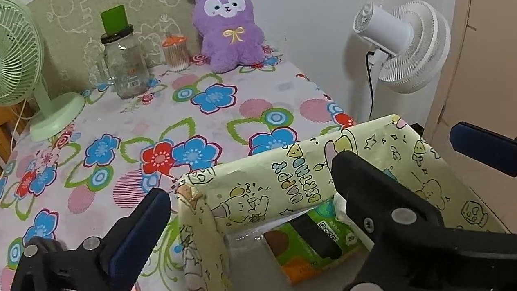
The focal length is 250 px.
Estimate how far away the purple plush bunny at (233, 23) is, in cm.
53.2
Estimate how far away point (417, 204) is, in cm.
6.2
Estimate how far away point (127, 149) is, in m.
0.340
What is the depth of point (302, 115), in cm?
37.9
